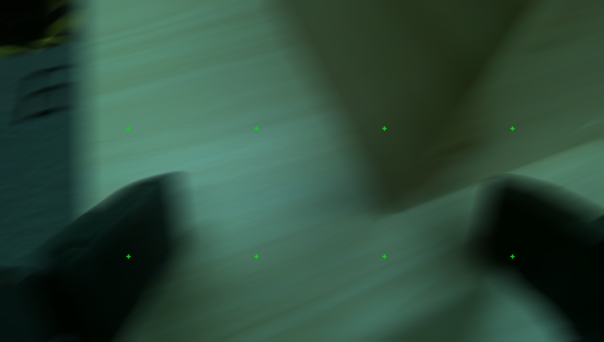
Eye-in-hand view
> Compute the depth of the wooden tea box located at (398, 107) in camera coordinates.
7.4 cm
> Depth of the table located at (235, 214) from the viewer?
10.0 cm
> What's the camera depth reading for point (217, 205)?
10.2 cm
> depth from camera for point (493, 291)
8.8 cm
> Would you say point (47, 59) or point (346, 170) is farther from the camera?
point (47, 59)
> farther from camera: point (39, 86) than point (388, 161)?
yes
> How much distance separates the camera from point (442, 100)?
5.8 cm
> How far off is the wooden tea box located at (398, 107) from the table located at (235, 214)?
5.9 cm
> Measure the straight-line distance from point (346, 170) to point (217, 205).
4.5 cm
